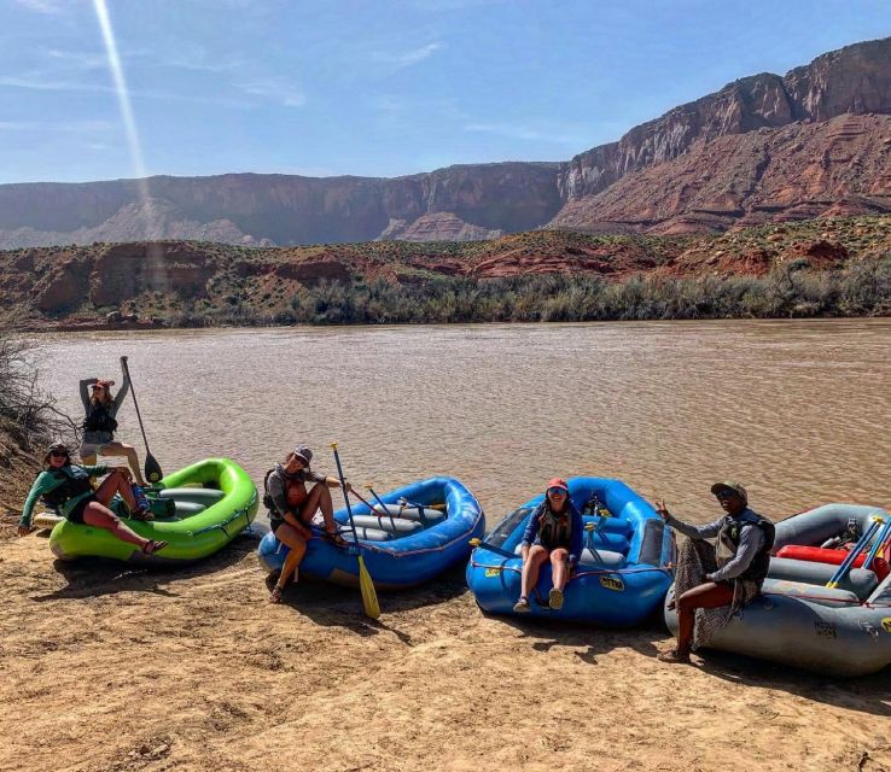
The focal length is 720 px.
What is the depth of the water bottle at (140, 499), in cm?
672.7
